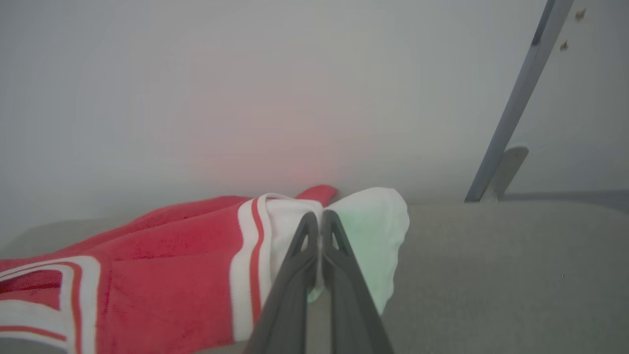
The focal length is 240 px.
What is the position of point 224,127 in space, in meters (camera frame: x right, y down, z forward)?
(-0.128, -0.070, 0.345)

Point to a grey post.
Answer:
[516, 107]

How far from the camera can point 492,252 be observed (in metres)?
0.242

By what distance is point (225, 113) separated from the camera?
327mm

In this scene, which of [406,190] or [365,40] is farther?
[406,190]

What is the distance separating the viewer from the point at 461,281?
0.232 meters

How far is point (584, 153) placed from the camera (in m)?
0.351

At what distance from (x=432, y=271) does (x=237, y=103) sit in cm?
30.1

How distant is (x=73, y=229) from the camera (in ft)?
1.394

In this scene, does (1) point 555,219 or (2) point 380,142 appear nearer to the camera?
(1) point 555,219

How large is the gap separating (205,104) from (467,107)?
1.110 feet

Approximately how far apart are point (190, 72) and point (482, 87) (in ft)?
1.145

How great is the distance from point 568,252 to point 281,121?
347mm

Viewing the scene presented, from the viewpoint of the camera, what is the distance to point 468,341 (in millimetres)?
201

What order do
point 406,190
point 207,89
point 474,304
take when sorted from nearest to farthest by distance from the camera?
point 474,304 → point 207,89 → point 406,190

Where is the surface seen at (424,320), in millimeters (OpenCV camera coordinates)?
(102, 133, 219)

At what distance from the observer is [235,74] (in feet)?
0.939

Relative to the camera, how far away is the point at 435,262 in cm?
25.0
